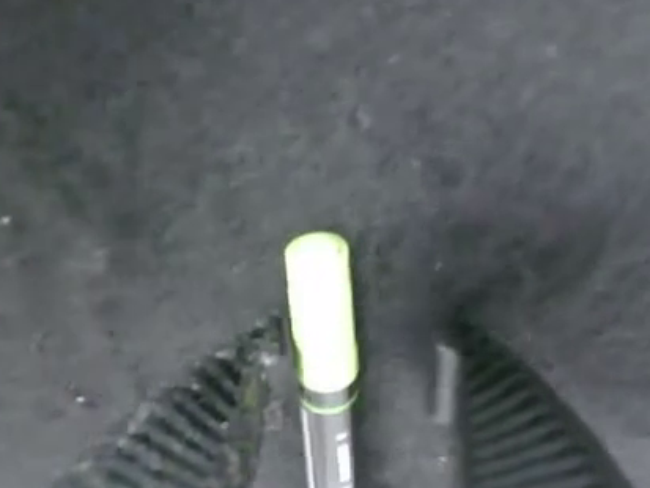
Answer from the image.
**Question:** How far away from the viewer does the point at (447, 0) sit (centimeters)? Round it.
**Answer:** Somewhere near 9 centimetres.

**Question:** How far apart, point to point, are the point at (490, 46) and the green-capped pen at pixel (320, 310) (centimeters)? Round it.
**Answer:** It's about 5 centimetres.

**Question:** Need depth of the green-capped pen at pixel (320, 310) from the camera. Report lengths in centimeters. Round it.
**Answer:** 12 centimetres, roughly.

